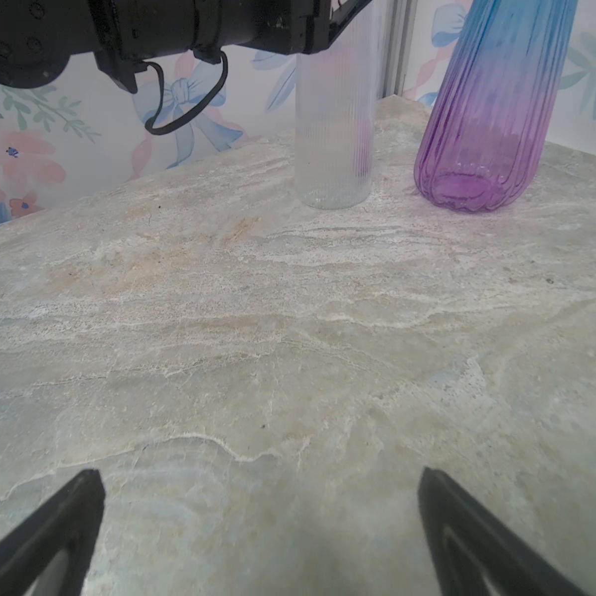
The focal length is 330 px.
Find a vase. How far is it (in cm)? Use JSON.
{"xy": [485, 129], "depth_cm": 29.7}
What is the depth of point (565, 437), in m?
0.18
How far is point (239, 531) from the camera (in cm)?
17.0
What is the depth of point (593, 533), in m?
0.15
